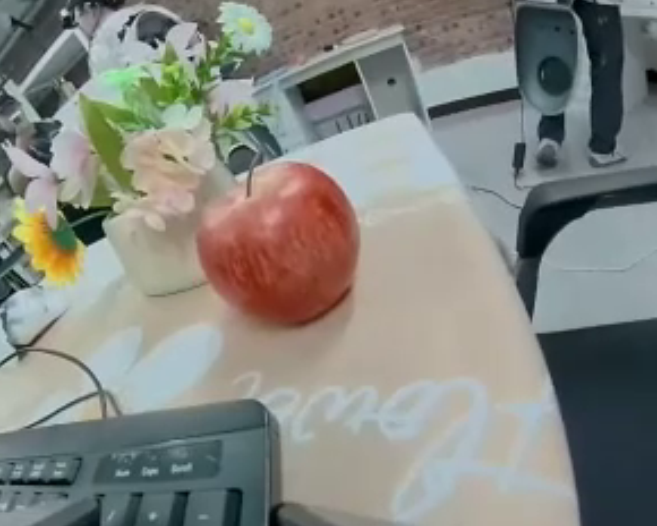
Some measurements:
**Which is closer: pixel (424,402), pixel (243,397)?**
Going with pixel (424,402).

**How much is the distance from pixel (395,490) to pixel (66,248), in millimetres?**
Roughly 288 millimeters.

**How far does the camera sit from pixel (66,248), in millimetres?**
The depth is 232 millimeters.

**How far from the camera would you say pixel (395,490) is, in millimetres?**
Pixel (395,490) sits about 105 millimeters away.

